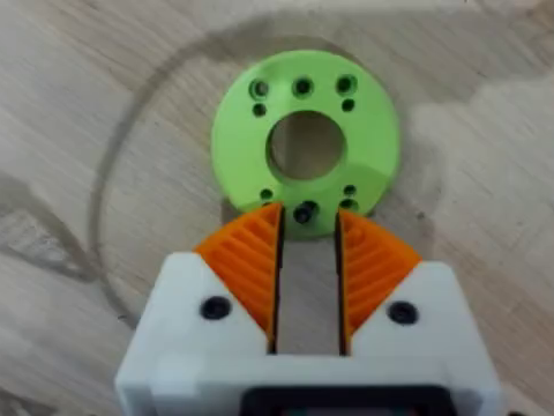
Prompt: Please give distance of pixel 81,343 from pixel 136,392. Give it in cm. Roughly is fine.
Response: ~17 cm

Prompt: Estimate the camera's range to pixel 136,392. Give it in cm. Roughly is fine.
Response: ~11 cm

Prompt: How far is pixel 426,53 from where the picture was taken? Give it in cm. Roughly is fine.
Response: ~19 cm

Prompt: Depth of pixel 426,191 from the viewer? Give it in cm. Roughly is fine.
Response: ~22 cm

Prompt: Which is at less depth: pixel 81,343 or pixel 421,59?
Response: Pixel 421,59

